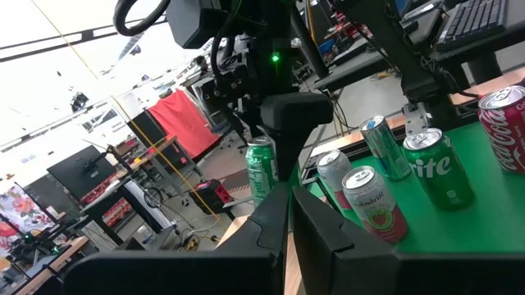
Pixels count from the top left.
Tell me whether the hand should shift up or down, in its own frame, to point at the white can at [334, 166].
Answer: Down.
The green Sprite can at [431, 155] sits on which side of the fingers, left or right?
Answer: Right.
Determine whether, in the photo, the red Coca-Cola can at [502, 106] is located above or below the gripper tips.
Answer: Above.
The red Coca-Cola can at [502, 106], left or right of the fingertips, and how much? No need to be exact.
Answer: Right: 0.32m.
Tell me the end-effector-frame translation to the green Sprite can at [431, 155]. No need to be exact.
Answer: Right: 0.23m; down: 0.08m; forward: 0.26m.
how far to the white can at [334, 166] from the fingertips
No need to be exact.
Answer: Approx. 0.43m.
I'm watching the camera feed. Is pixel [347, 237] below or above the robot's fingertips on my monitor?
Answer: Below.
